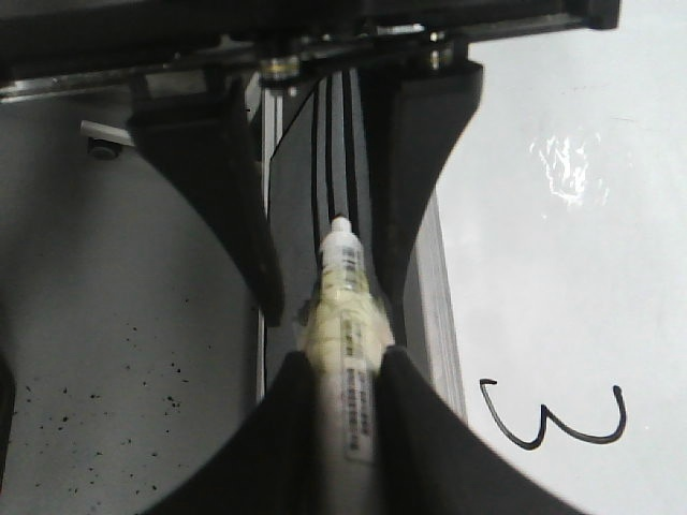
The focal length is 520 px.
<question>From where the camera stands, is the spot at pixel column 77, row 412 or the spot at pixel column 82, row 161 closer?</question>
<answer>The spot at pixel column 77, row 412.</answer>
<question>Camera distance of the spot at pixel column 660, row 459?</question>
<answer>264mm.</answer>
<question>Between the spot at pixel column 82, row 161 and the spot at pixel column 322, row 430, how far is it?</question>
<answer>1177mm.</answer>
<question>The spot at pixel column 204, row 294 and the spot at pixel column 322, row 430: which is further from the camera?</question>
<answer>The spot at pixel column 204, row 294.</answer>
